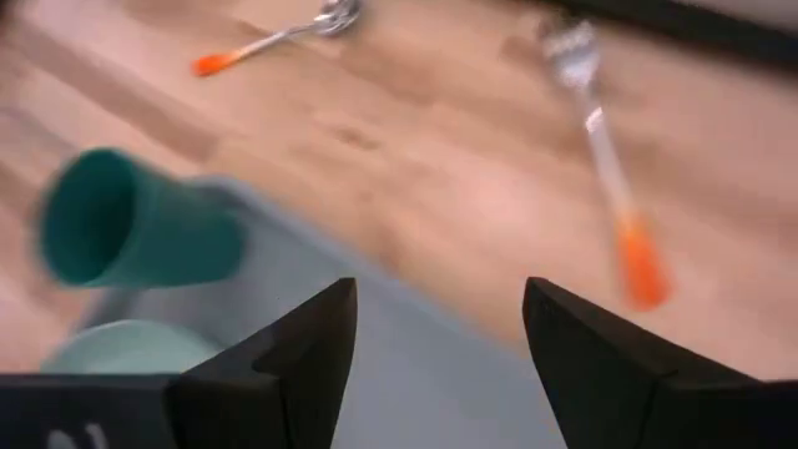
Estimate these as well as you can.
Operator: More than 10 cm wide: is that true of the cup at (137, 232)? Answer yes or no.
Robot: no
